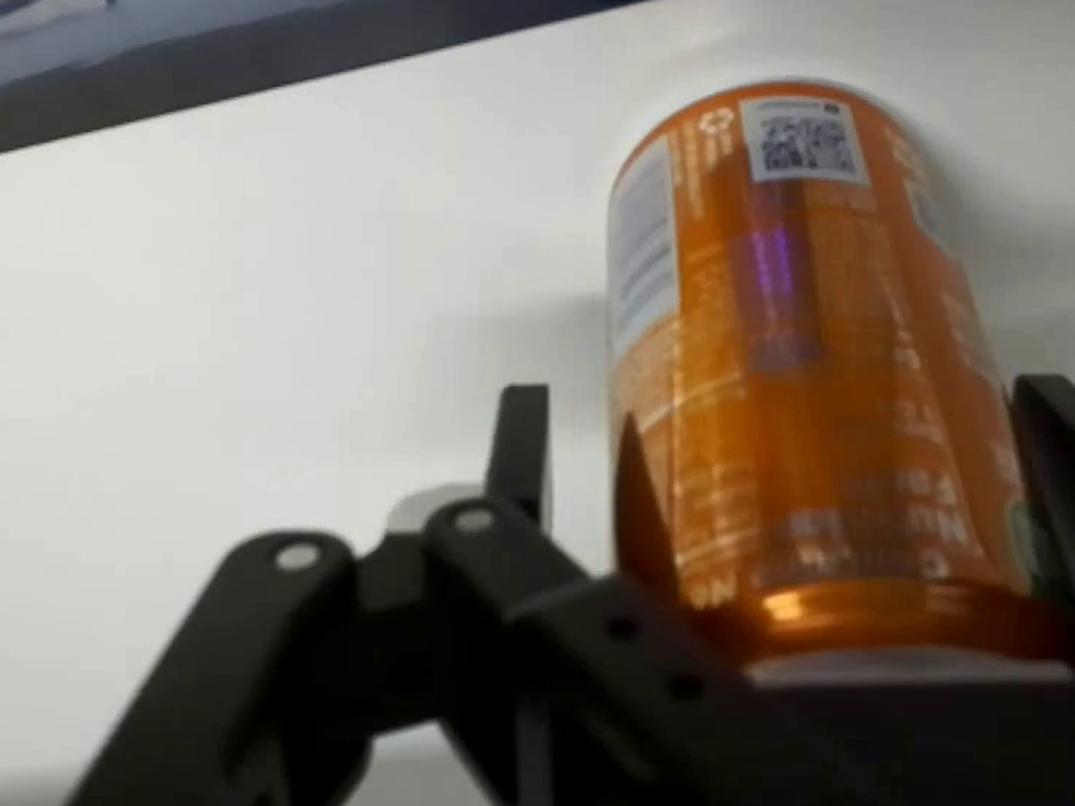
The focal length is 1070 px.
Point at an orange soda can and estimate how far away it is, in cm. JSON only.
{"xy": [811, 344], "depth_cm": 13.9}
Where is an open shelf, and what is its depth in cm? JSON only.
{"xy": [147, 387], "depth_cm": 22.9}
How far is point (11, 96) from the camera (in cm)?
19.0
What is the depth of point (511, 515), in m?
0.120
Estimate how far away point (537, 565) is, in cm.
10.8
